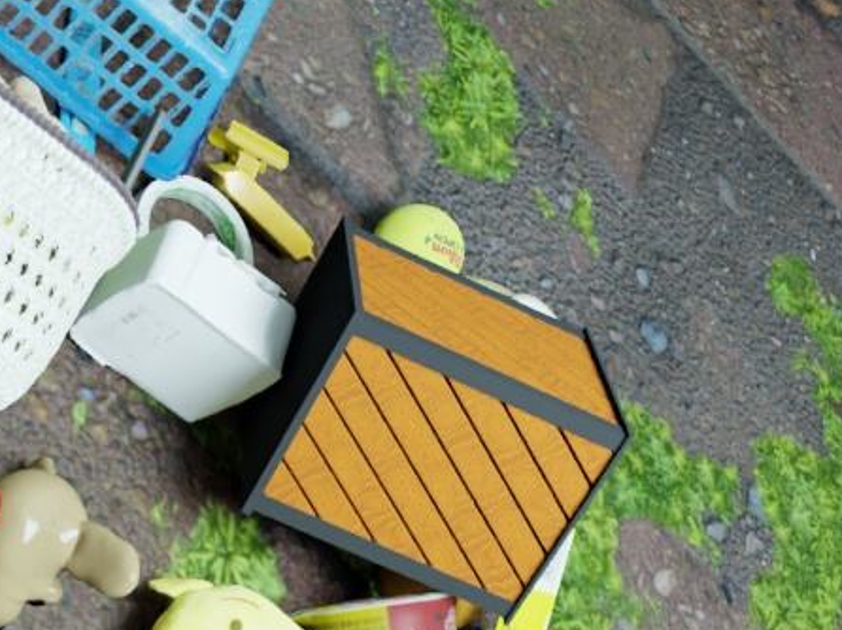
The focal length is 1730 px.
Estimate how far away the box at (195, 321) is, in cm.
104.2
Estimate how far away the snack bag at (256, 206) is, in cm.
115.7
